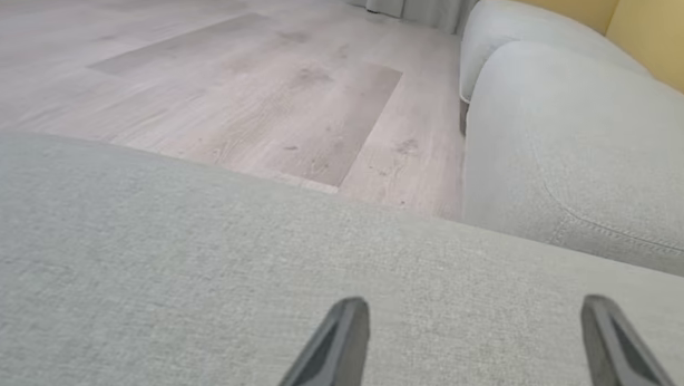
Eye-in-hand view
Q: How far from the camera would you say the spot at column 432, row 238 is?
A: Around 34.0 centimetres
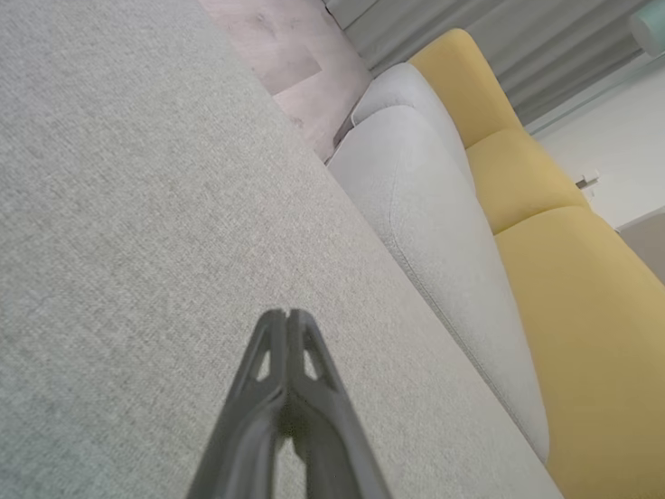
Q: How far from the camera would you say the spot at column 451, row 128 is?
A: Around 215.6 centimetres
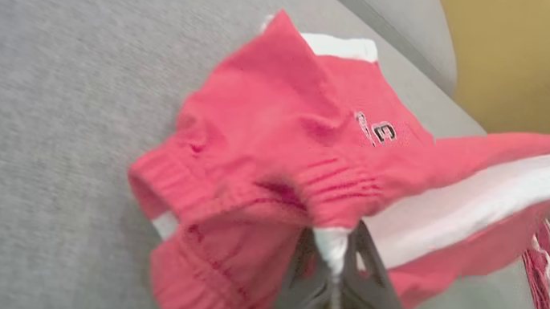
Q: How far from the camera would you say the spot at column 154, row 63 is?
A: Around 20.3 centimetres
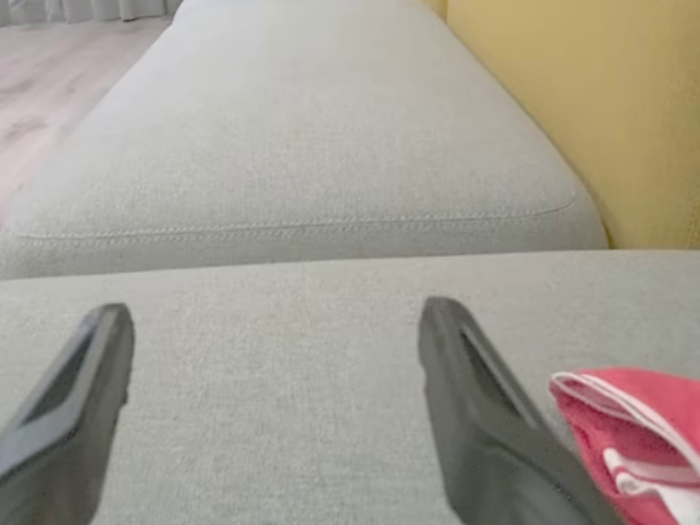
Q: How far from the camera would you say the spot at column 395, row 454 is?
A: Around 29.8 centimetres
